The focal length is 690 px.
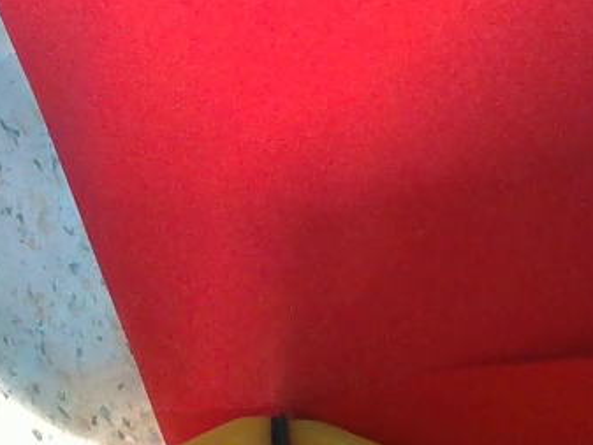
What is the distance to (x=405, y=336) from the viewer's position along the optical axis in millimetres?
77

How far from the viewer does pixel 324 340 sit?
3.35 inches

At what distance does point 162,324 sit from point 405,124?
54 mm

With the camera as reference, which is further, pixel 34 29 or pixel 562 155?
pixel 34 29

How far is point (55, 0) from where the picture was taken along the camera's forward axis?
0.101 metres

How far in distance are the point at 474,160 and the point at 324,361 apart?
0.108 ft

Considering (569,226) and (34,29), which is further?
(34,29)

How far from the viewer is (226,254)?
0.303ft

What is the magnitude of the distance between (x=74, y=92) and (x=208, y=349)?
0.144 feet

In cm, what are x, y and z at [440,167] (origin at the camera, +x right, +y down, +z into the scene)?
(1.4, -0.6, 6.9)

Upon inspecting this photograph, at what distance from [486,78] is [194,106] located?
39mm

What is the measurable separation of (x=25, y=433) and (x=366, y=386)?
9.7 cm

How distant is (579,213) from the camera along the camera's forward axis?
0.062 m

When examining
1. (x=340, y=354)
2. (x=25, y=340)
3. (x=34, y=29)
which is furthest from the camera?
(x=25, y=340)

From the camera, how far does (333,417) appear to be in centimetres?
8.8

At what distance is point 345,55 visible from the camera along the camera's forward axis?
0.237 feet

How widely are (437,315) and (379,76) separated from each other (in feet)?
0.085

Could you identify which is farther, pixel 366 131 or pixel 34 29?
pixel 34 29

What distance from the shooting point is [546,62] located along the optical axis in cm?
6.0

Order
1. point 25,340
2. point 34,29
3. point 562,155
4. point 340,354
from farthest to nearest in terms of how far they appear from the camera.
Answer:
1. point 25,340
2. point 34,29
3. point 340,354
4. point 562,155

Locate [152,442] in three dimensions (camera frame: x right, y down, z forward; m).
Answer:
(-0.025, 0.037, 0.117)

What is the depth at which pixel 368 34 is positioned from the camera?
0.070 meters

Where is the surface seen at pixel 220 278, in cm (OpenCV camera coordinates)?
(-1.0, 0.8, 9.4)
